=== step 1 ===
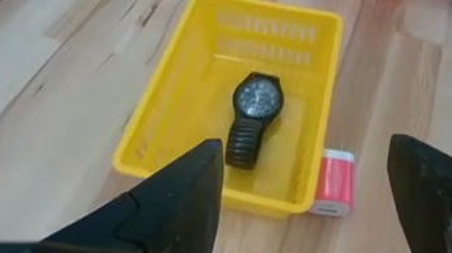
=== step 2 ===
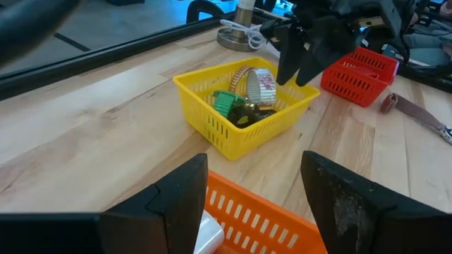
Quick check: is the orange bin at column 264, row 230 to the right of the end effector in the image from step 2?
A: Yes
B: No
A
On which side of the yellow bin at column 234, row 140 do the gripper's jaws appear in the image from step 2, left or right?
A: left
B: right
B
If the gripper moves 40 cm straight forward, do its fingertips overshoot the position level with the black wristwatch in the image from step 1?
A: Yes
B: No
A
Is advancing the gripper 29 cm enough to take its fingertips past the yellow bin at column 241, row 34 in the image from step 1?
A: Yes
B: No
A
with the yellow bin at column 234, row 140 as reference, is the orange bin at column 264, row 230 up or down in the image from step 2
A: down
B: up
A
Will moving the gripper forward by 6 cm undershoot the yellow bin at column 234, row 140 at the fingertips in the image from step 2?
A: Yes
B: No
A
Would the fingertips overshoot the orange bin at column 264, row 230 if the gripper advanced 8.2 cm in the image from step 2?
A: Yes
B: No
A
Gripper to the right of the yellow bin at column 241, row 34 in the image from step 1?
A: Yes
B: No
A
